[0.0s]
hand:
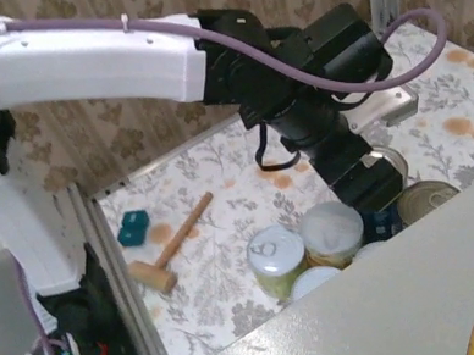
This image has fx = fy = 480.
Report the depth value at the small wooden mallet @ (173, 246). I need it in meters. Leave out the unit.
0.727
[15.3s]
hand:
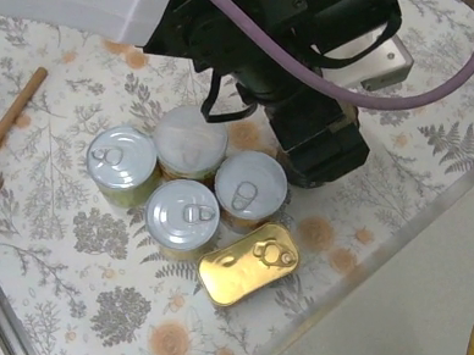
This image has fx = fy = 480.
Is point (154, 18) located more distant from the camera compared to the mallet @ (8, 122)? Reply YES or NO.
NO
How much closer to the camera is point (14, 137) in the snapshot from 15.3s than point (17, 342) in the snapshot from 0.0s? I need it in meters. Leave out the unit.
0.127
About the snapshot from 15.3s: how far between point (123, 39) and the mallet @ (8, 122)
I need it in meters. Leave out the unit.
0.376
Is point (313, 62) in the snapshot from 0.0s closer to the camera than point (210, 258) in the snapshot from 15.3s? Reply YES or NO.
YES
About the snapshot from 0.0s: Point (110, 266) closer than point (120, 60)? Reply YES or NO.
NO
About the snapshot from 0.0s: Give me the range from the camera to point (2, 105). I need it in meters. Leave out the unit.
0.377
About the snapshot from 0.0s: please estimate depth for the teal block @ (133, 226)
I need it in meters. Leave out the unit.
0.756
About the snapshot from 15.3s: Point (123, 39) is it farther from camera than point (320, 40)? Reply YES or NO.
NO
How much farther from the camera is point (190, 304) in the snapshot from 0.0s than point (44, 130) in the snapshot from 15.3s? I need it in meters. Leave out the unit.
0.087
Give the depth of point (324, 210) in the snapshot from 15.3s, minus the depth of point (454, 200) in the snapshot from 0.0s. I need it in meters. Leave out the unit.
0.290
